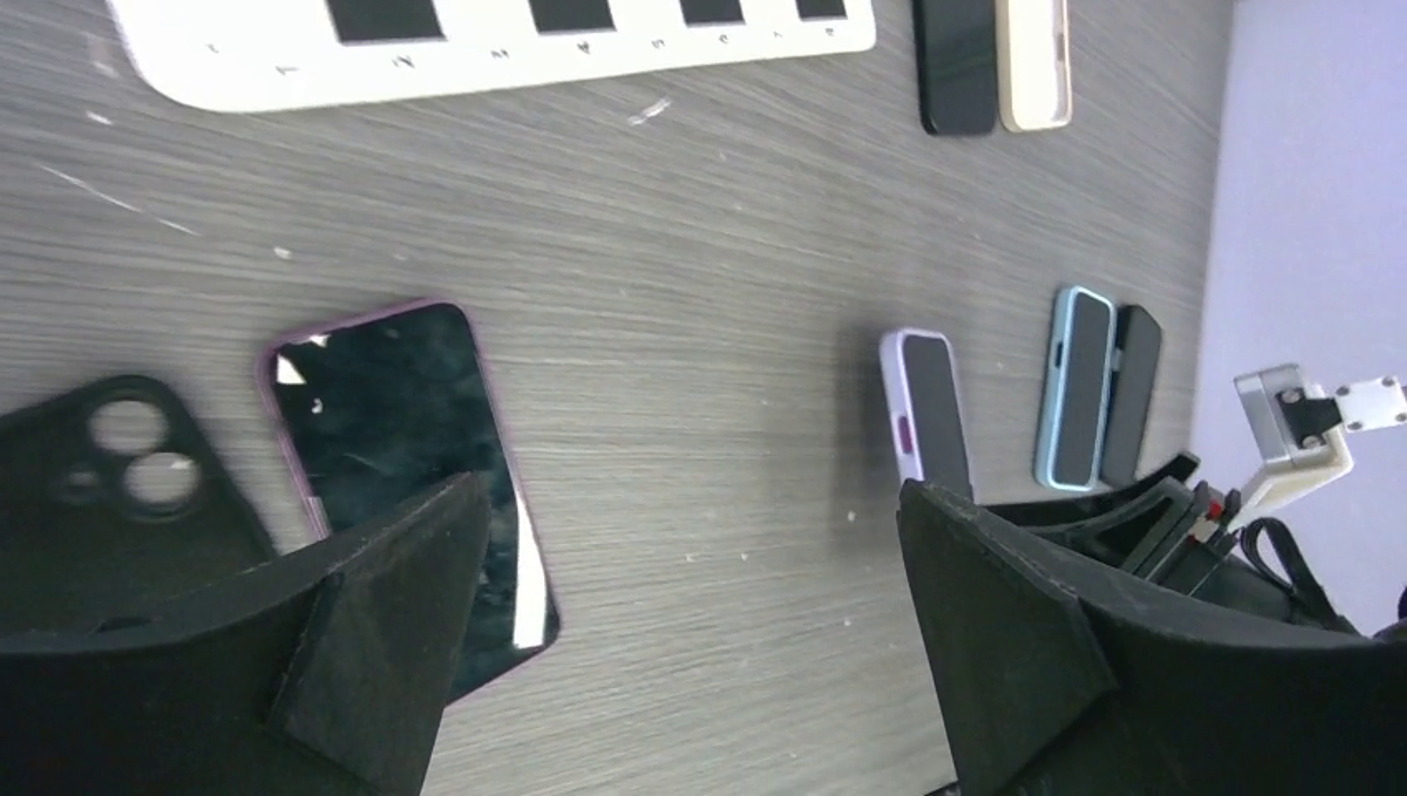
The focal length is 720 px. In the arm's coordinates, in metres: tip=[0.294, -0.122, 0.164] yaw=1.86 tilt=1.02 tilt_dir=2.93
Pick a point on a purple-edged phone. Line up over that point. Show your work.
Purple-edged phone: at (405, 448)
Where the gripper would land: (454, 441)
Offset right in the image ≈ -0.017 m
Offset up in the image ≈ -0.001 m
Image right, in the arm's axes = (cos(yaw), sin(yaw)) = (cos(1.86), sin(1.86)) = (-0.285, 0.958)
Image up, in the arm's axes = (-sin(yaw), cos(yaw)) = (-0.958, -0.285)
Move = offset right · image right + offset up · image up = -0.017 · (-0.285, 0.958) + (-0.001) · (-0.958, -0.285) = (0.006, -0.016) m
Goal = tip + move = (0.294, -0.122) + (0.006, -0.016) = (0.300, -0.138) m
Length of the move = √(0.006² + (-0.016)²) = 0.017 m
Already lined up (within 0.02 m)? 0.017 < 0.02, so yes
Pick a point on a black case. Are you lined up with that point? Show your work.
Black case: at (118, 499)
Where the gripper would land: (454, 441)
Offset right in the image ≈ -0.097 m
Offset up in the image ≈ -0.012 m
Image right, in the arm's axes = (cos(yaw), sin(yaw)) = (cos(1.86), sin(1.86)) = (-0.285, 0.958)
Image up, in the arm's axes = (-sin(yaw), cos(yaw)) = (-0.958, -0.285)
Move = offset right · image right + offset up · image up = -0.097 · (-0.285, 0.958) + (-0.012) · (-0.958, -0.285) = (0.039, -0.090) m
Goal = tip + move = (0.294, -0.122) + (0.039, -0.090) = (0.333, -0.212) m
Length of the move = √(0.039² + (-0.090)²) = 0.098 m
Lined up (within 0.02 m)? 0.098 ≥ 0.02, so no
